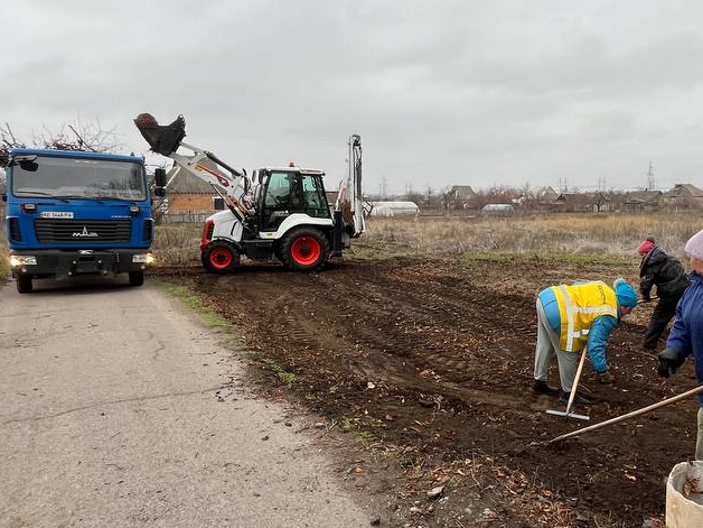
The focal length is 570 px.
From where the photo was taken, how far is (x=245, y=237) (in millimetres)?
15123

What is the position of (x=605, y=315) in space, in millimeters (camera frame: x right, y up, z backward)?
(2233, -453, -4669)

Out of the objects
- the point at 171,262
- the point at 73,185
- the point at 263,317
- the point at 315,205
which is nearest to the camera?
the point at 263,317

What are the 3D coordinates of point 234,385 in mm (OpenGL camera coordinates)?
(-1103, -1221, -5952)

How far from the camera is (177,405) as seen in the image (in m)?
5.41

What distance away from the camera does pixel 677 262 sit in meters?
6.97

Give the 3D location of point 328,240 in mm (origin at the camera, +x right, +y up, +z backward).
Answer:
(-456, 603, -15480)

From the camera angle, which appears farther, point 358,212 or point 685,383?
point 358,212

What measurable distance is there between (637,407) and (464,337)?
2.87 metres

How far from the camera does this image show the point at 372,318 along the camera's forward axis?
9.02 meters

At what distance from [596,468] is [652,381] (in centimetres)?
249

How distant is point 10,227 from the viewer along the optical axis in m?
11.6

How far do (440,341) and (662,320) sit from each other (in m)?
2.84

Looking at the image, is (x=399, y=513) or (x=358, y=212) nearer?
(x=399, y=513)

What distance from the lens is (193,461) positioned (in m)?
4.25

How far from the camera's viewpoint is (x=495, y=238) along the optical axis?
23.1 meters

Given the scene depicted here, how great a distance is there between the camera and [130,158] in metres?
12.6

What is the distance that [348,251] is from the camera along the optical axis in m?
19.5

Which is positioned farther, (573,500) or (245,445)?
(245,445)

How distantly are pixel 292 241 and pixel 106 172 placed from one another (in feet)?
14.7

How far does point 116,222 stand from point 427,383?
846 centimetres

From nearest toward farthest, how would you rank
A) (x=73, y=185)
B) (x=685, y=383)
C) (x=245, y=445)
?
(x=245, y=445) < (x=685, y=383) < (x=73, y=185)

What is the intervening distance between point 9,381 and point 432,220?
1496 inches
